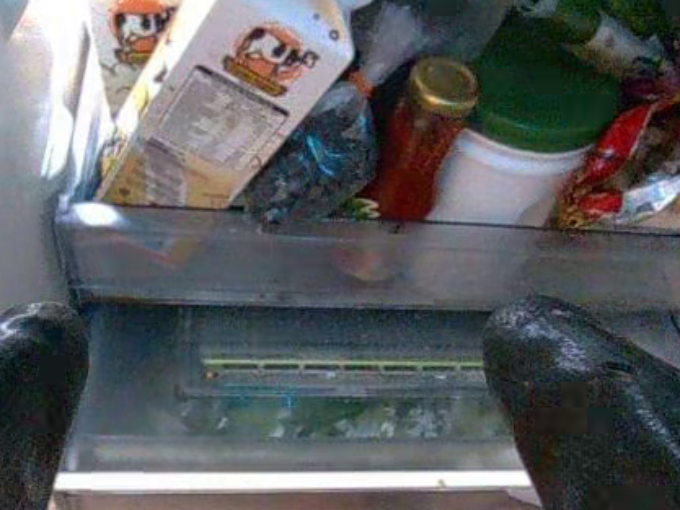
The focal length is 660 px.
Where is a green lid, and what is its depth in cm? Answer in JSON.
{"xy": [525, 142], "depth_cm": 36.0}
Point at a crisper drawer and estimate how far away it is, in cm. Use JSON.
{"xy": [344, 395], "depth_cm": 46.3}
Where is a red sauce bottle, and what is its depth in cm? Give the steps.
Position in the image: (421, 131)
Edge pixels: (389, 218), (453, 61)
Span in pixels = √((453 - 389)² + (218 - 61)²) = 170 px
Actual span ≈ 9.5 cm
Distance = focal length · actual span / span in pixels = 660 · 9.5 / 170 = 36.9 cm
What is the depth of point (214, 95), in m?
0.32
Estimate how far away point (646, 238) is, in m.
0.40
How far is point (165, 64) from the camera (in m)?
0.31
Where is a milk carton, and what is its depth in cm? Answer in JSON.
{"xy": [216, 65], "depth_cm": 30.2}
